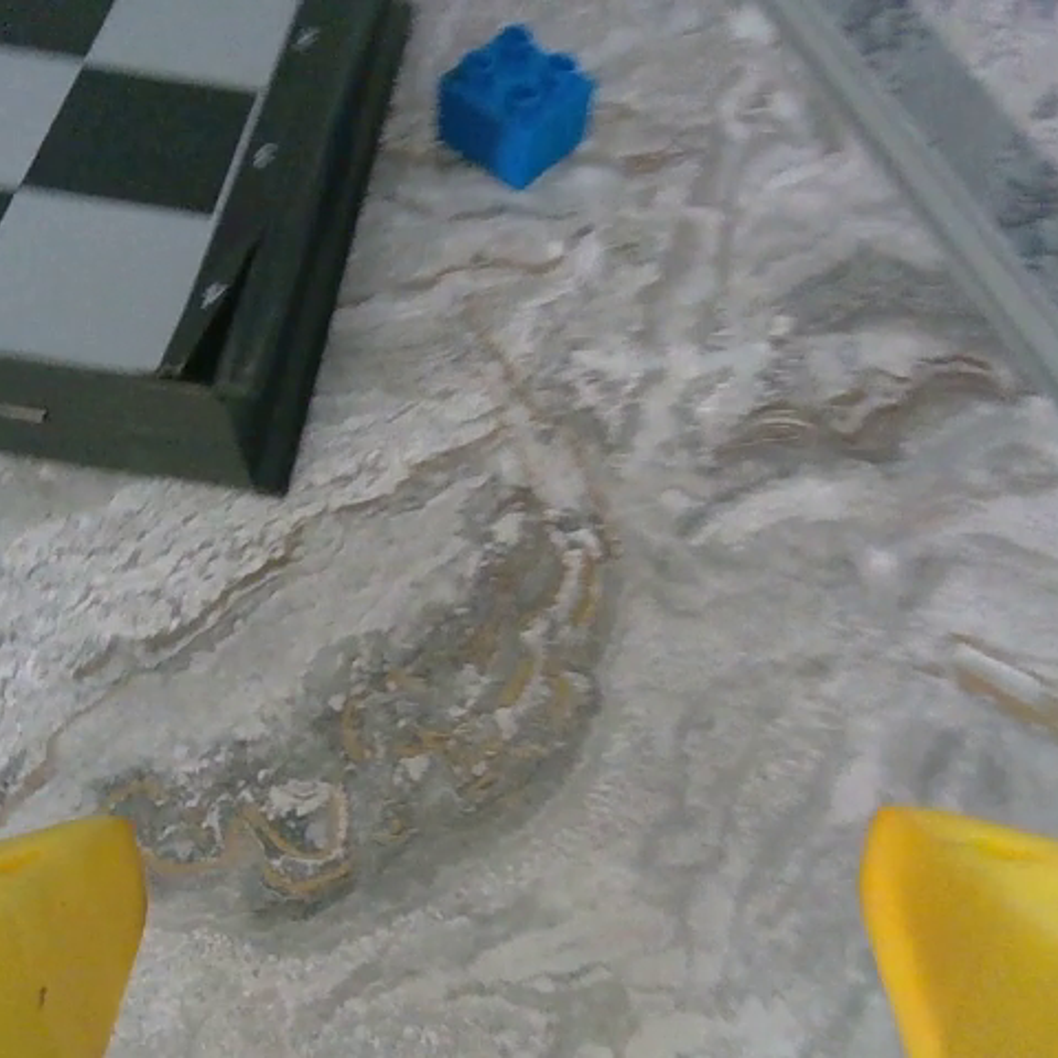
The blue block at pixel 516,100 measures 4.0 centimetres across.
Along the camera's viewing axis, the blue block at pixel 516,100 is 23.0 centimetres out.
